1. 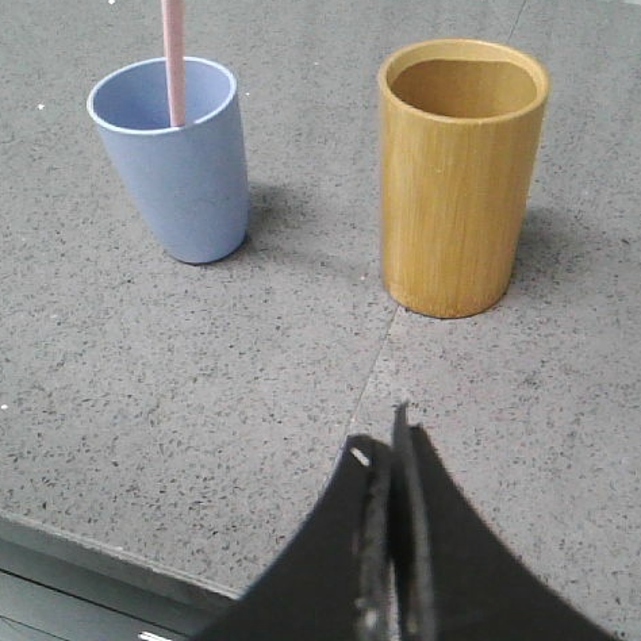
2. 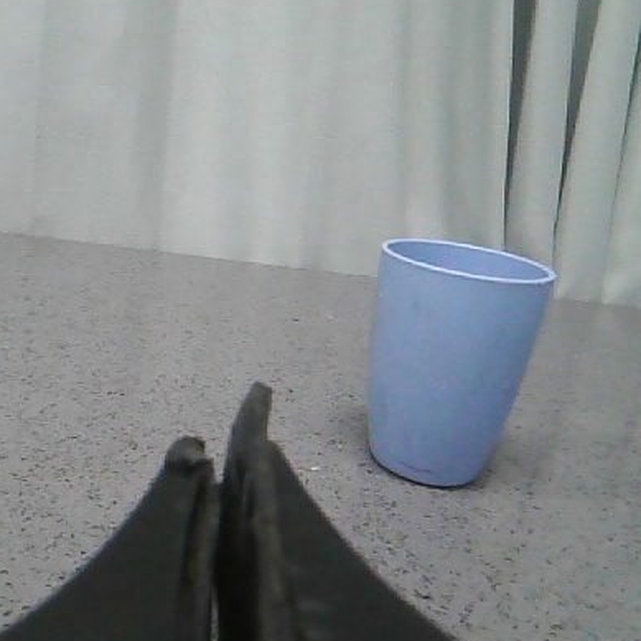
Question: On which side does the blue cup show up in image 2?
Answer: right

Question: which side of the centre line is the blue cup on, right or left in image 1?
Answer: left

